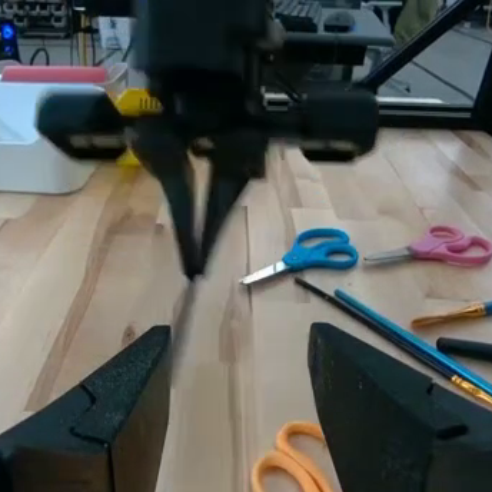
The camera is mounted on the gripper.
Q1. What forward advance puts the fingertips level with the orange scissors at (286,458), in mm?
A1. Estimated 90 mm.

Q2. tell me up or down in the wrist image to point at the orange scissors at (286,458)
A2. Down, toward the orange scissors at (286,458).

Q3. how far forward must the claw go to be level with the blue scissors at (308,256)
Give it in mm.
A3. 271 mm ahead.

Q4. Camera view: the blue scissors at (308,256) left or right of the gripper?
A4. From what I can see, right.

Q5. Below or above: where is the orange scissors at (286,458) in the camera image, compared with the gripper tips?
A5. In the camera image, the orange scissors at (286,458) is below the gripper tips.

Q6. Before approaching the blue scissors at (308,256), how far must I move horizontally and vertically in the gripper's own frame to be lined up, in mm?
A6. Move the gripper 80 mm right and 73 mm down.

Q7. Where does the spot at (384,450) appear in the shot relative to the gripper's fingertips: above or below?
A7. The spot at (384,450) appears below the gripper's fingertips in the shot.

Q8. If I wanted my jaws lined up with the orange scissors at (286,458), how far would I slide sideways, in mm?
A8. About 34 mm right, I think.

